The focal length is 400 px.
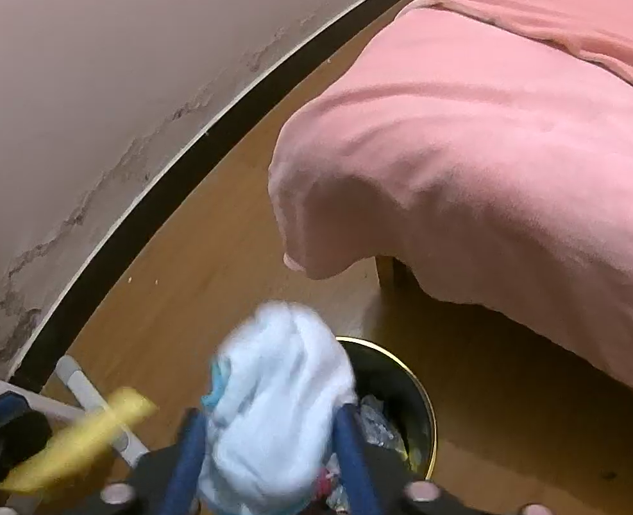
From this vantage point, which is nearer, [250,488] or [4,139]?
[250,488]

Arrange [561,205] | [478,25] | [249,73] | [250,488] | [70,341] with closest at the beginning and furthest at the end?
[250,488] → [561,205] → [478,25] → [70,341] → [249,73]

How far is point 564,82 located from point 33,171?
3.018ft

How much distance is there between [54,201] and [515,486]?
106.3 cm

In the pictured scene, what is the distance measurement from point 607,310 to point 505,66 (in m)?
0.300

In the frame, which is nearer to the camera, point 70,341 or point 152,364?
point 152,364

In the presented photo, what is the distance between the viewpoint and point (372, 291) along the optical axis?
30.10 inches

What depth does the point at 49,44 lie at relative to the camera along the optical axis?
562 millimetres

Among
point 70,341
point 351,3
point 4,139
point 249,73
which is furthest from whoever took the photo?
point 351,3

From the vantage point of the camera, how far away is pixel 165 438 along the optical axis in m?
0.677

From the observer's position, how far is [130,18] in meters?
0.683

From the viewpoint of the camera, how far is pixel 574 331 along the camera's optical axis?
33.8cm

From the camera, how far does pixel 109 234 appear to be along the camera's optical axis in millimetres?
869

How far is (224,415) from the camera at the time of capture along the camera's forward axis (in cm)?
11.0

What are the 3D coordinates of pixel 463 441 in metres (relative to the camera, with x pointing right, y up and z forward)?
(0.258, -0.298, 0.583)

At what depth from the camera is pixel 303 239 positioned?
483mm

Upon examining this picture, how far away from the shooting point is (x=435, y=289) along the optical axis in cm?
44.6

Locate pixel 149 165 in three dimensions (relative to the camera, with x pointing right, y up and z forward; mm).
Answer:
(-405, 242, 901)

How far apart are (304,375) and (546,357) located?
677mm

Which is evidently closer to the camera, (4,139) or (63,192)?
(4,139)

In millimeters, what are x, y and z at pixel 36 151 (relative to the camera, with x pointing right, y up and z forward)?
(-558, 245, 640)

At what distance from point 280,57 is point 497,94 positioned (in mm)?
919

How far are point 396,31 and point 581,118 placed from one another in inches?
10.73
